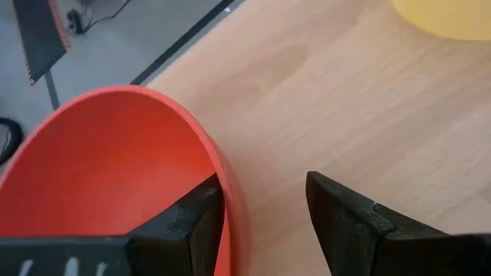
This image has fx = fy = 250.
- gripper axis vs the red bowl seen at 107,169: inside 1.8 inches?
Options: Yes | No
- No
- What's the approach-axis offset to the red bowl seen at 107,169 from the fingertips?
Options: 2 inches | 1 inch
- 2 inches
